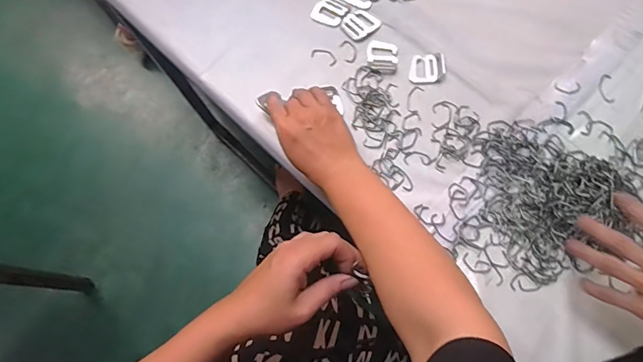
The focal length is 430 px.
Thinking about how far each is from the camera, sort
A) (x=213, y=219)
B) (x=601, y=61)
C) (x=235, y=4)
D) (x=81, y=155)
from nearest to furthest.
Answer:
(x=601, y=61) → (x=235, y=4) → (x=213, y=219) → (x=81, y=155)

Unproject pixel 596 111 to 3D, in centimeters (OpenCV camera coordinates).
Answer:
(35.6, -9.0, 51.1)

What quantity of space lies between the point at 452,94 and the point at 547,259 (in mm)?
233

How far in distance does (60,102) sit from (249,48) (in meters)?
1.198

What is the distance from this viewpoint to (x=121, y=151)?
4.925ft

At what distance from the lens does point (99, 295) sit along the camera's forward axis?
133.5cm

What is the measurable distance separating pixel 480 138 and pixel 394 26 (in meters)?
0.197

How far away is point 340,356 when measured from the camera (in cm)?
52.4

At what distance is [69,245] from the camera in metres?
1.365

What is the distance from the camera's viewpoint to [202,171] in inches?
54.97

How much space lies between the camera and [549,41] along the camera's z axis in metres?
0.547

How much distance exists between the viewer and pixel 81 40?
157.3 cm

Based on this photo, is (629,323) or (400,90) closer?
(629,323)

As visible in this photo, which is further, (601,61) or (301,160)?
(601,61)

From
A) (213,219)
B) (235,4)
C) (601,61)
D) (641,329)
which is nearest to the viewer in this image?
(641,329)

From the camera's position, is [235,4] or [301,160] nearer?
[301,160]

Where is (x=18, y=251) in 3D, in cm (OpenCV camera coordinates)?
(-87.8, 20.6, 141.5)

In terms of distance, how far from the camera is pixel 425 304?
336 millimetres

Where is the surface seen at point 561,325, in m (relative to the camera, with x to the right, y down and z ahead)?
(0.264, 0.159, 0.440)

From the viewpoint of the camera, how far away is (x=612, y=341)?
42.5 centimetres

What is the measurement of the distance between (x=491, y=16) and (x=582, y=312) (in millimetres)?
399

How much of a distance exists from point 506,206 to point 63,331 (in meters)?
1.326

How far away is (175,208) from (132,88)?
46.6cm
